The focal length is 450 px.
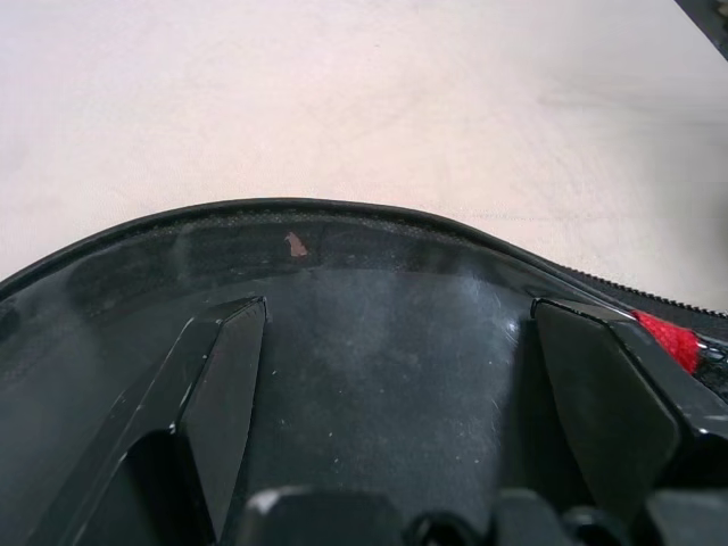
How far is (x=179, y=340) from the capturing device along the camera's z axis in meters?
0.071

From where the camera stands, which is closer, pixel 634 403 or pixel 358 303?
pixel 634 403

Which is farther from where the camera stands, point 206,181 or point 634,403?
point 206,181

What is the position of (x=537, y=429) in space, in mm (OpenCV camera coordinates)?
(35, 32, 91)

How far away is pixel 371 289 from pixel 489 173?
83mm

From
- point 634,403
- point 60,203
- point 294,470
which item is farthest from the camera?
point 60,203

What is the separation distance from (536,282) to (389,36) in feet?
0.598

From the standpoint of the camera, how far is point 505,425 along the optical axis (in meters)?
0.092

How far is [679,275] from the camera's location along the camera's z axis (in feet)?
0.446

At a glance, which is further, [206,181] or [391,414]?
[206,181]

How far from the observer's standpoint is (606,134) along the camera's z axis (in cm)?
18.1

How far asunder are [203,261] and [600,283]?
0.105m

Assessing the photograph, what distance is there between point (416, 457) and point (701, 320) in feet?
0.255

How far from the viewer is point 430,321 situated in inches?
4.20

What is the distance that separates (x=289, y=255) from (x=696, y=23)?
0.819ft

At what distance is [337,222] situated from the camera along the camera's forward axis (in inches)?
4.82

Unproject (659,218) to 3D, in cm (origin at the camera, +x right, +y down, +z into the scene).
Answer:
(9.9, -1.8, 15.1)

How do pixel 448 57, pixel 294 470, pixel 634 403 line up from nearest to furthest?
1. pixel 634 403
2. pixel 294 470
3. pixel 448 57

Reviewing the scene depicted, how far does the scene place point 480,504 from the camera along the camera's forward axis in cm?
8.3

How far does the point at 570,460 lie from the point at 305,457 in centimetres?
5.2

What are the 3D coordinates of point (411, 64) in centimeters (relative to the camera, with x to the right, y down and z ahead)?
(2.2, -10.1, 21.8)

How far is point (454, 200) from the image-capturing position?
15.9 cm

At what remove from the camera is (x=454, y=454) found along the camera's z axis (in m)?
0.090
